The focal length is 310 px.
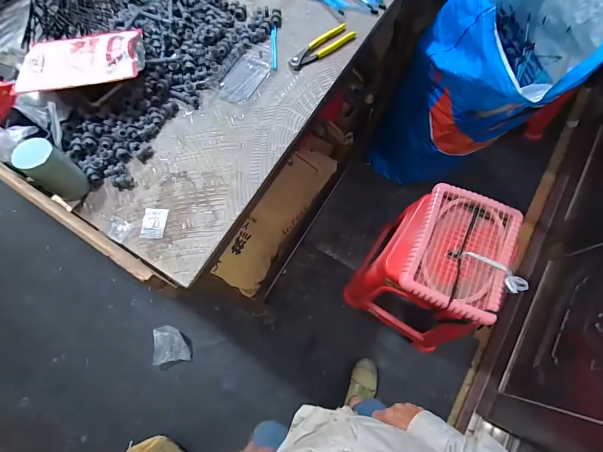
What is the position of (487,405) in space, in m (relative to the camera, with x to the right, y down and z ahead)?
(0.627, 0.604, 1.050)

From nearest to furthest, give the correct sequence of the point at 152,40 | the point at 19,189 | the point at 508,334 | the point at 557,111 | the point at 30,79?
the point at 19,189
the point at 30,79
the point at 152,40
the point at 508,334
the point at 557,111

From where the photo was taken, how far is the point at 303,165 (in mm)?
1224

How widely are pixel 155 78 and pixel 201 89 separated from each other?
9.4cm

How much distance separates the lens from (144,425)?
112.1 cm

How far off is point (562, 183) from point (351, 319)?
40.42 inches

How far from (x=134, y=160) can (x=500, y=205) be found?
34.85 inches

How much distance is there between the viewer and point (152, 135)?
64.1 centimetres

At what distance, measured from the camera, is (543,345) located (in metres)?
0.907

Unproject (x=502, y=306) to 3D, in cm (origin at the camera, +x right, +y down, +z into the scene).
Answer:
(76.6, 30.7, 118.7)

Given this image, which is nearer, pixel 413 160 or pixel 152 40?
pixel 152 40

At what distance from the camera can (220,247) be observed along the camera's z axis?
1.872 ft

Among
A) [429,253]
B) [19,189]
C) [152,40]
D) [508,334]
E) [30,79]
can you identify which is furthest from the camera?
[508,334]

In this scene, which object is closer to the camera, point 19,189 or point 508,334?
point 19,189

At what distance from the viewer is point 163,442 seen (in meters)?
1.038

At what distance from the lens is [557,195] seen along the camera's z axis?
1238 mm

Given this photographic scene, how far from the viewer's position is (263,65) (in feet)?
2.245

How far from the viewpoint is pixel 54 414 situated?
1.145m

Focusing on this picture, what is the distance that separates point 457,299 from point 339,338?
50.8 cm

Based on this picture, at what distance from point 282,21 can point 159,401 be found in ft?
4.210

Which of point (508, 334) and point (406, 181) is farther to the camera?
point (406, 181)

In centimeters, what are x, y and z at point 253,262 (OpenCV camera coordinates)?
(-17.8, 13.3, 114.8)

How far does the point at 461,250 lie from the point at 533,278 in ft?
1.846
